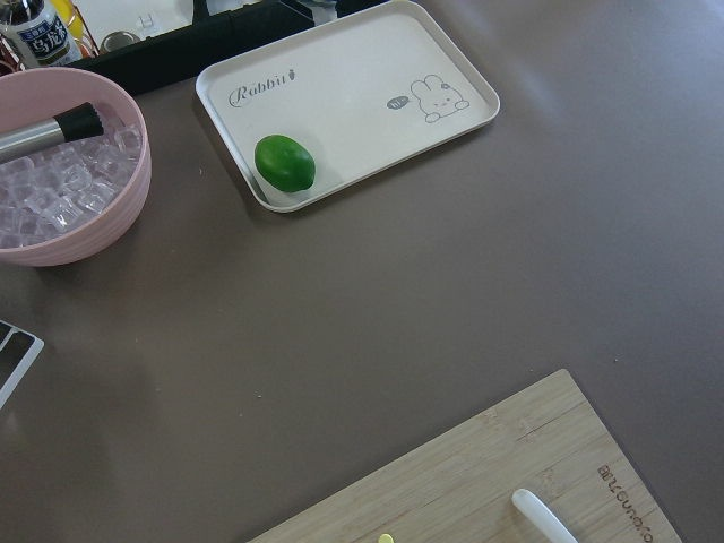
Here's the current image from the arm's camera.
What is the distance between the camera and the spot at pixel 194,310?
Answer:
Its depth is about 19.8 inches.
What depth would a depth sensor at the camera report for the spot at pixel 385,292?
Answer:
Roughly 20.4 inches.
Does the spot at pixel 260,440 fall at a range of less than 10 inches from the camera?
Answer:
No.
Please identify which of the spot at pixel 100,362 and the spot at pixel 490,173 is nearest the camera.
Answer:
Should be the spot at pixel 100,362.
